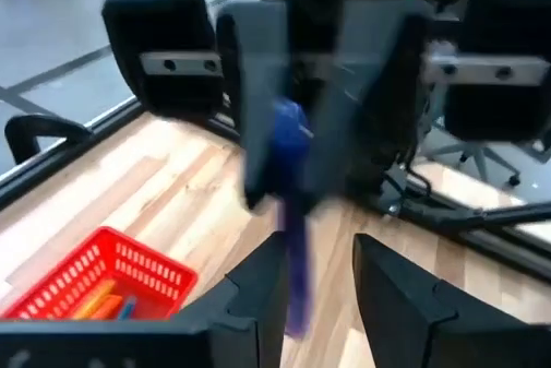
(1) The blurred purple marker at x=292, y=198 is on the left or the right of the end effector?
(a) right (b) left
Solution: b
